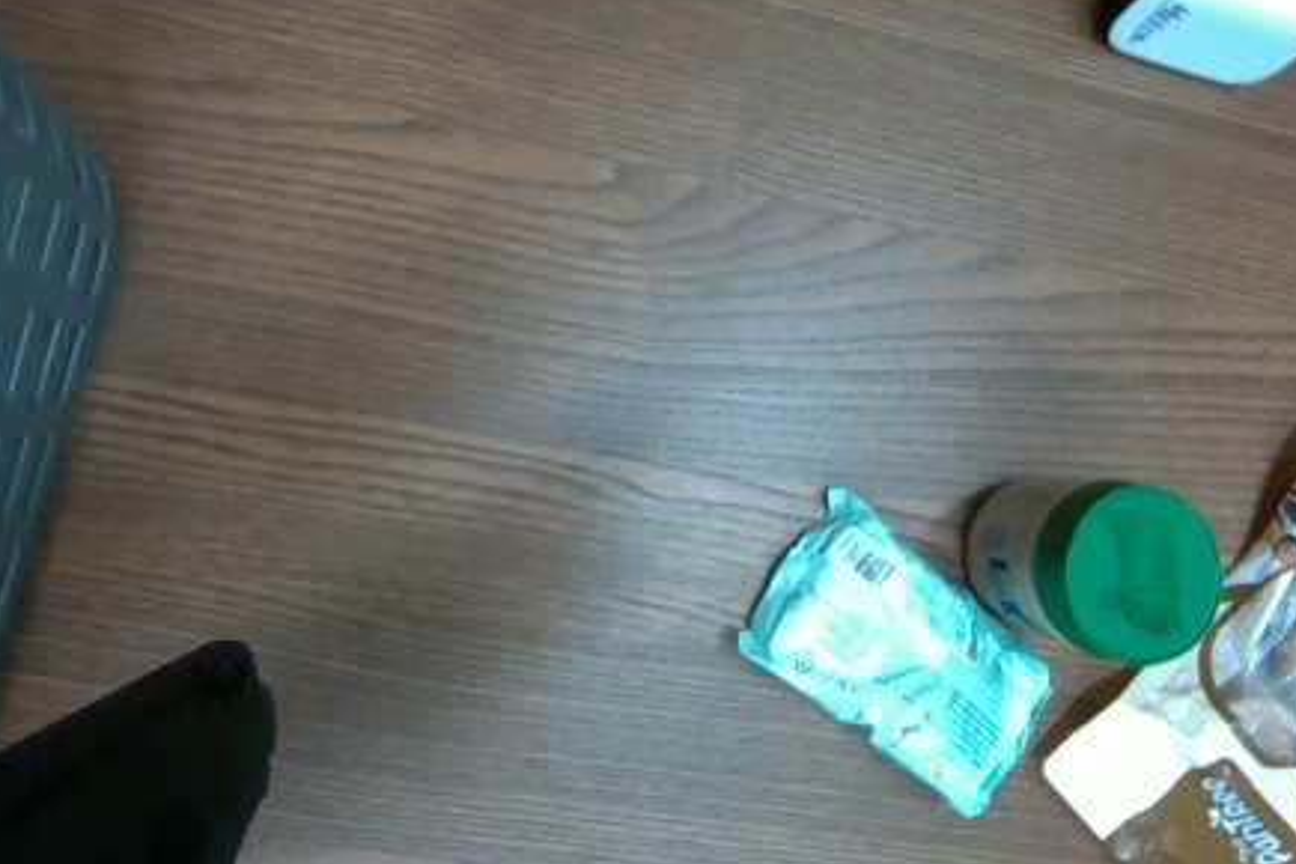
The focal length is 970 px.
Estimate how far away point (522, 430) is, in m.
0.394
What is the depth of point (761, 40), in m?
0.433
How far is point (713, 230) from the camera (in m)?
0.419
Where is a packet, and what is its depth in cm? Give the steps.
Location: (868, 633)
Edge pixels: (782, 562), (1025, 740)
Span in pixels = sqrt((1025 - 782)^2 + (740 - 562)^2) = 301 px
True span ≈ 12.1 cm
Distance = focal length * true span / span in pixels = 970 * 12.1 / 301 = 39.0 cm
